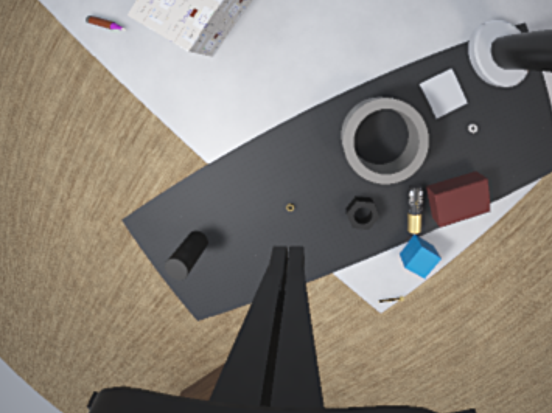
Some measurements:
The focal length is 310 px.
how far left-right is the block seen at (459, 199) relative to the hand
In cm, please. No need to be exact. Best guess: 20cm to the right.
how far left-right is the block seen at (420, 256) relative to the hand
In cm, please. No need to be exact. Best guess: 15cm to the right.
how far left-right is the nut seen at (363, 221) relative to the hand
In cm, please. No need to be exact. Best guess: 8cm to the right.
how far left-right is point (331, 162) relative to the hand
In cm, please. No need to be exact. Best guess: 3cm to the right.
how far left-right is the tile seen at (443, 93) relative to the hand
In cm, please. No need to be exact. Best guess: 17cm to the right.
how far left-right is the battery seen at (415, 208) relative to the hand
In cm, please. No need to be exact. Best guess: 14cm to the right.
